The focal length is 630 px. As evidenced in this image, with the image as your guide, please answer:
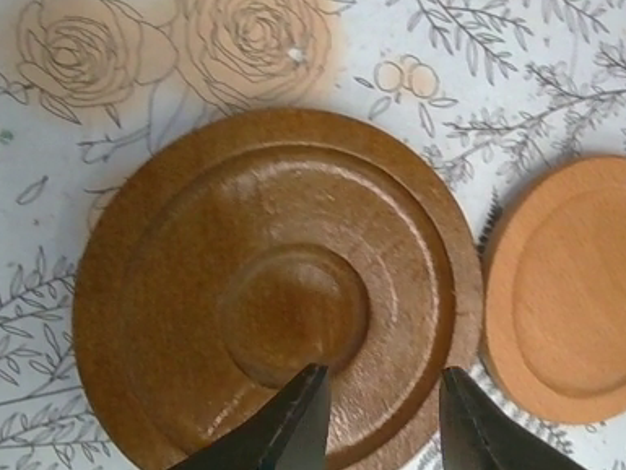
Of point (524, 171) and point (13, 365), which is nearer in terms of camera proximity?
point (13, 365)

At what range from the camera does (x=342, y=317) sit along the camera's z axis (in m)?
0.175

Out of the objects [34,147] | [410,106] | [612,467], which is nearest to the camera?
[34,147]

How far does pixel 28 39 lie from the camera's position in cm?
15.7

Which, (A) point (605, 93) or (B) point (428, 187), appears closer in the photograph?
(B) point (428, 187)

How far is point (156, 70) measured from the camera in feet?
0.537

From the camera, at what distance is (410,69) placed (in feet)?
0.588

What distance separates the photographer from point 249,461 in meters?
0.088

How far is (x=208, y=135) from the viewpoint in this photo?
0.514 ft

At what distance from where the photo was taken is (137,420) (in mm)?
159

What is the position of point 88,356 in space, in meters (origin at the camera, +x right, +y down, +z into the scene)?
(-0.052, 0.029, 0.155)

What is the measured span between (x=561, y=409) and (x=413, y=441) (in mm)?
55

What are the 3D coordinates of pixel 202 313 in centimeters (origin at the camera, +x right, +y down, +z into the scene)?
(-2.7, 2.0, 16.3)

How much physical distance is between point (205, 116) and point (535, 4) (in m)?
0.102

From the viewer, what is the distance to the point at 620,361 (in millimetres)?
200

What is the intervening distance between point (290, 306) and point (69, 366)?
57mm

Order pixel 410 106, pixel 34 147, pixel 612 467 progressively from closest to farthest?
1. pixel 34 147
2. pixel 410 106
3. pixel 612 467

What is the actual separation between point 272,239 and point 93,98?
5.3cm

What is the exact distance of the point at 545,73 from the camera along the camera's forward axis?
19.0cm

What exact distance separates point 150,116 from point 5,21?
0.035m

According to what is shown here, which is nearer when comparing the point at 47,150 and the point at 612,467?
the point at 47,150

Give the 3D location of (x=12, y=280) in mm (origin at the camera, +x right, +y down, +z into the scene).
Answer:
(-71, 11, 160)

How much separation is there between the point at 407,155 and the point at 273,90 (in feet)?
0.126
